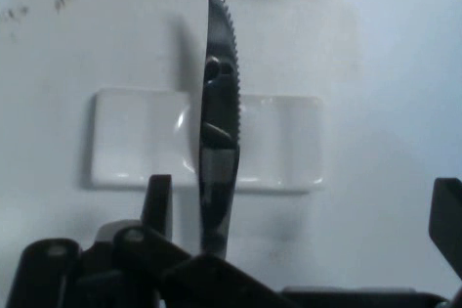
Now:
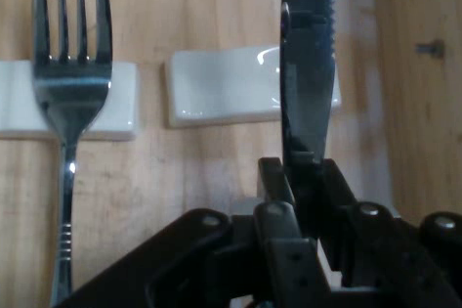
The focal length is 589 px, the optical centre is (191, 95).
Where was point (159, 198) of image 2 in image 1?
out of view
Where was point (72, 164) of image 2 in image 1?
out of view
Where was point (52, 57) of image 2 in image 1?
out of view
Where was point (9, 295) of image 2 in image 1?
out of view
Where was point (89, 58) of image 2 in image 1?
out of view
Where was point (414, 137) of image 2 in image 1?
out of view
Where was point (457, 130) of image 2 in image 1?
out of view
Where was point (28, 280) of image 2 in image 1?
out of view
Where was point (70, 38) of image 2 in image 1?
out of view
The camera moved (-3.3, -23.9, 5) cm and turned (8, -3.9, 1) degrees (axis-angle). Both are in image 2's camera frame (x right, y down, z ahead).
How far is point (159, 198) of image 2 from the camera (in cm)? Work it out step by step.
Same point in image 1: out of view, so can't triangulate
Estimated depth: about 26.0 cm
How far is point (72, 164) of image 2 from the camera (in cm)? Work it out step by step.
Same point in image 1: out of view, so can't triangulate
Estimated depth: about 24.6 cm
